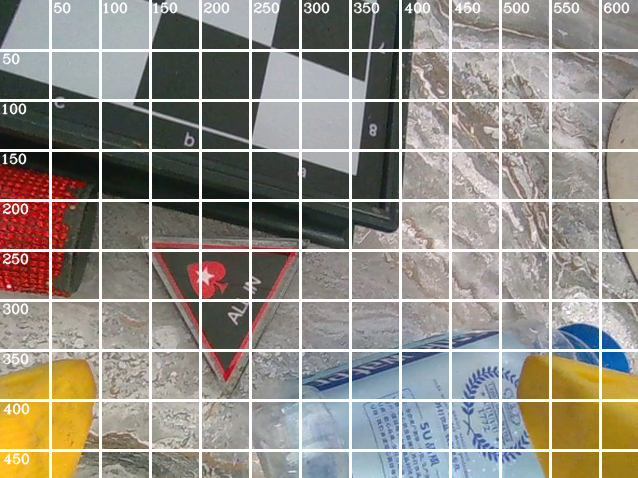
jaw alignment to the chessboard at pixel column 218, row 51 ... 0.030 m left; 0.062 m up
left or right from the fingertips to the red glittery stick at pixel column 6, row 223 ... left
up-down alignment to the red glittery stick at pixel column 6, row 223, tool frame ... 0.021 m up
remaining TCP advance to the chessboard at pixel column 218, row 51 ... 0.092 m
